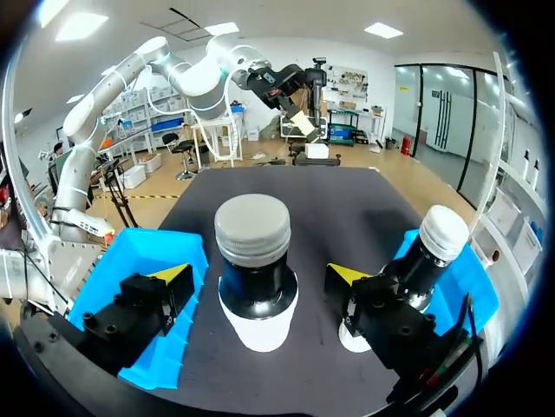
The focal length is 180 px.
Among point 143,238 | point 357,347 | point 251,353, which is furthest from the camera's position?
point 143,238

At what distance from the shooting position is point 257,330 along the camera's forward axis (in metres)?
0.117

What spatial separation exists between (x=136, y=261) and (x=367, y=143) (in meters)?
4.510

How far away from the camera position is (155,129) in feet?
11.268

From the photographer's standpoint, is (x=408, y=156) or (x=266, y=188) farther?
(x=408, y=156)

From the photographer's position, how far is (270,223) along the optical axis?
0.085 metres

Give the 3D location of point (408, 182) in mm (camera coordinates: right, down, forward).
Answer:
(2106, -318, 2140)

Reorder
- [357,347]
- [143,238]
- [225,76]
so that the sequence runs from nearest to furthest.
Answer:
[357,347], [143,238], [225,76]

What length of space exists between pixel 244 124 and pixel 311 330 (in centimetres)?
418.3

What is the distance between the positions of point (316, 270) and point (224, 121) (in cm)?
213.5

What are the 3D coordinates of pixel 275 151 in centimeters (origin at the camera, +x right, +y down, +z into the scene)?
(14.1, -89.7, 310.5)

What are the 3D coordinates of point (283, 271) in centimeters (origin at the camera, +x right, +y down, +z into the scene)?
(0.9, 3.9, 10.0)

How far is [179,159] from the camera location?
302.0 centimetres

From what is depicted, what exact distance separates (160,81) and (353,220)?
4.660 metres

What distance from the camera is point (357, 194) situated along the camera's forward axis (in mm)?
482

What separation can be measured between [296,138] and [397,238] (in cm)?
335.2

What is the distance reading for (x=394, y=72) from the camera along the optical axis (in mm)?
2860

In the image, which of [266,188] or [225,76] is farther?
[266,188]

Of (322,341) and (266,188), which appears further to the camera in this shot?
(266,188)

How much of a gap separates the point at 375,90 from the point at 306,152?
305.1cm

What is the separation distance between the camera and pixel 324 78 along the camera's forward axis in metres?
1.903

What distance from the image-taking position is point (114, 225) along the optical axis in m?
1.495

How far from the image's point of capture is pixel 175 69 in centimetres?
41.4
